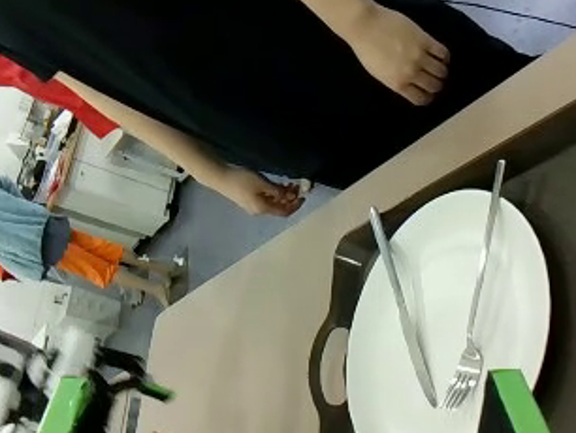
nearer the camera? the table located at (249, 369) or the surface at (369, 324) The surface at (369, 324)
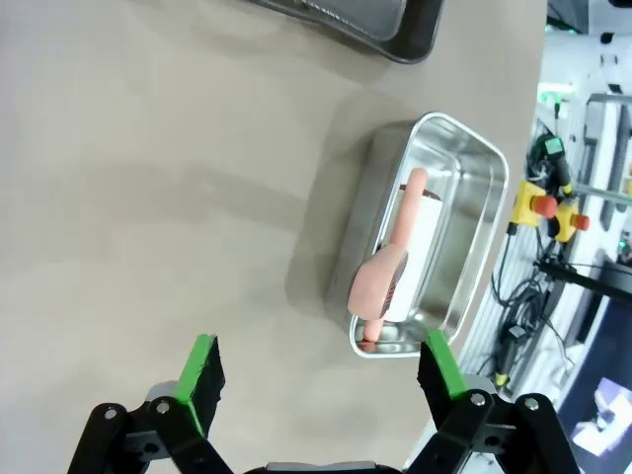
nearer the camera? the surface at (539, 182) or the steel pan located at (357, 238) The steel pan located at (357, 238)
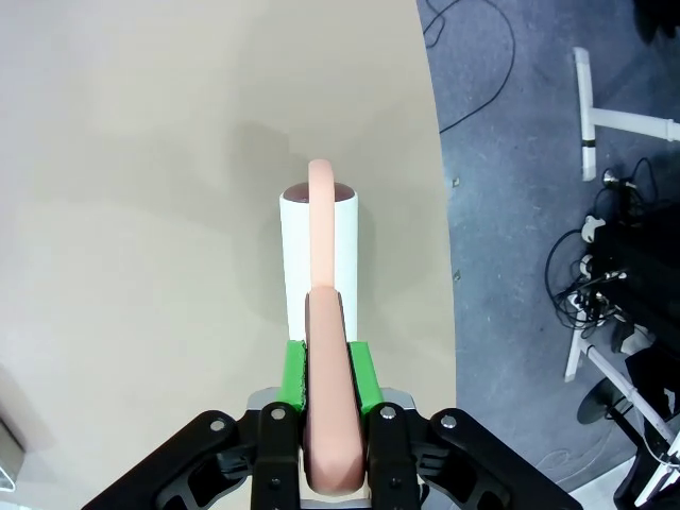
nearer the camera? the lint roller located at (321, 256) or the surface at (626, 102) The lint roller located at (321, 256)
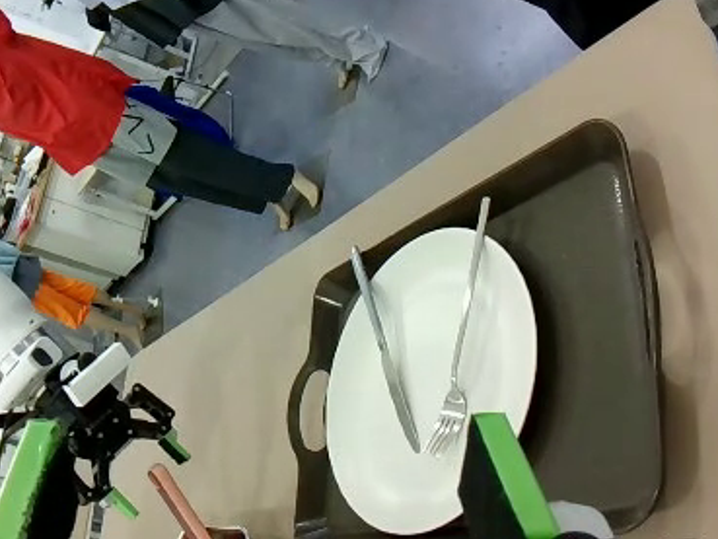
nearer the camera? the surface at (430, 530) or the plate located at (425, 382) The surface at (430, 530)
